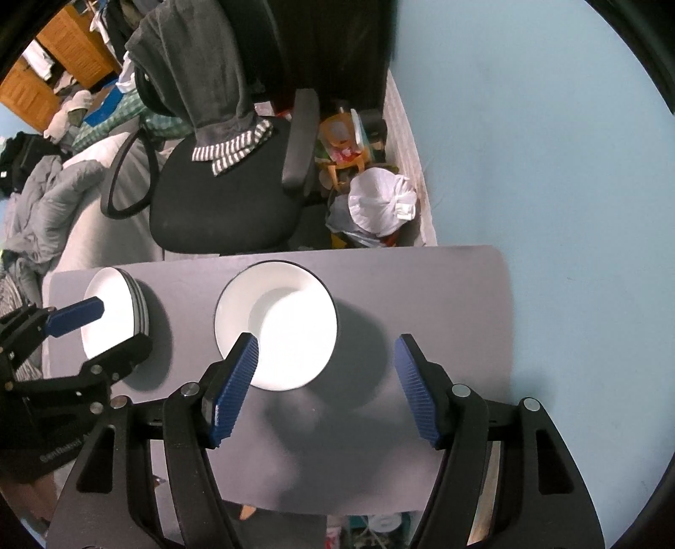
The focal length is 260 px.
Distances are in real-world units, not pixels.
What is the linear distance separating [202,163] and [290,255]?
0.503m

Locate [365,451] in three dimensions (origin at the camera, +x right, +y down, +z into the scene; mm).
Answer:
(46, 216, 262)

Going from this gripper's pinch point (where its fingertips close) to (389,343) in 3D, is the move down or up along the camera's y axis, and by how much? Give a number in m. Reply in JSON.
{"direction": "down", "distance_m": 0.043}

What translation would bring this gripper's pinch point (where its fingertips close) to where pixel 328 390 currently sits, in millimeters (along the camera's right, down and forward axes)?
(-1, 99, 152)

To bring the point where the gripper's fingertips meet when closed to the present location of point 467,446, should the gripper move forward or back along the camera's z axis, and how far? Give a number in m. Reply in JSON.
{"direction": "back", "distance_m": 0.077}

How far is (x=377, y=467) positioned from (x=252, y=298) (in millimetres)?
258

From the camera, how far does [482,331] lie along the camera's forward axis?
0.272m

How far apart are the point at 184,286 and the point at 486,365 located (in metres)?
0.410

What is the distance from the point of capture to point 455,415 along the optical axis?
0.067m

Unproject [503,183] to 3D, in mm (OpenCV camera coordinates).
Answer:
(228, -118, 265)

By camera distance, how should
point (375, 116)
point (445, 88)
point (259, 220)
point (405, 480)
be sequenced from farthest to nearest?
point (375, 116) > point (259, 220) > point (445, 88) > point (405, 480)

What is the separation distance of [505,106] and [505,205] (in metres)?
0.131

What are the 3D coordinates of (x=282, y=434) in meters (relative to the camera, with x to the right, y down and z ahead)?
(-0.056, 0.199, 0.275)

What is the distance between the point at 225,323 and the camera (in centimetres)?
21.9

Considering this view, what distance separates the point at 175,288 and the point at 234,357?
28.7 cm

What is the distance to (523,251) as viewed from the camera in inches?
9.55

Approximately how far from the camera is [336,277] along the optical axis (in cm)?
30.3

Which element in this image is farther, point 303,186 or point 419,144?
point 419,144

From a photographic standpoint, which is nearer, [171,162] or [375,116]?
[171,162]

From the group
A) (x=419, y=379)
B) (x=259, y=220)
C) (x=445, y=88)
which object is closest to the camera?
(x=419, y=379)

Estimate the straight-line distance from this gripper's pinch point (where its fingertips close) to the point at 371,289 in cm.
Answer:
17.6

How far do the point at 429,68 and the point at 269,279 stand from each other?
536 millimetres

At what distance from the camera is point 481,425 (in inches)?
2.28

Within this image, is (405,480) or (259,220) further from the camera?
(259,220)

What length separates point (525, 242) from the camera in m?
0.236

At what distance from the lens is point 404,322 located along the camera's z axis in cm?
28.6

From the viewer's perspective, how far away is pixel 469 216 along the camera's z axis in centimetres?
38.2
